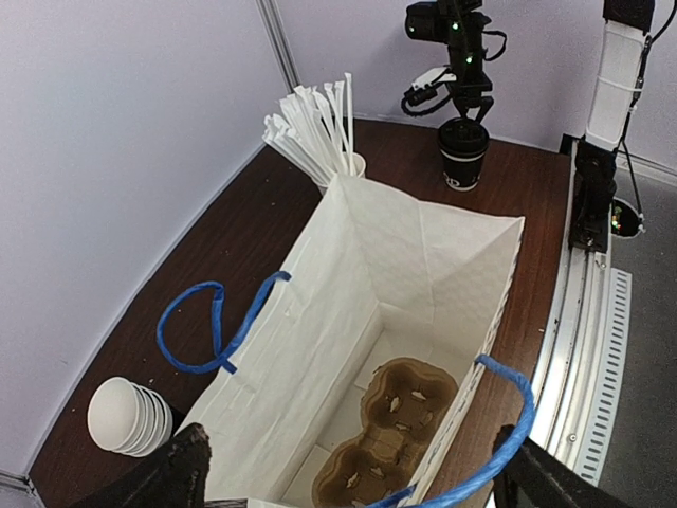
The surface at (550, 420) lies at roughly 364 millimetres from the camera.
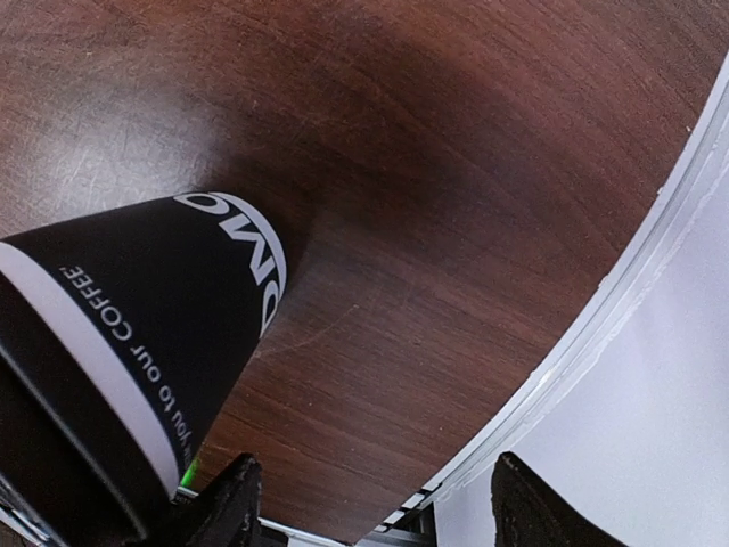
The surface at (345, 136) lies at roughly 140 millimetres from the camera.
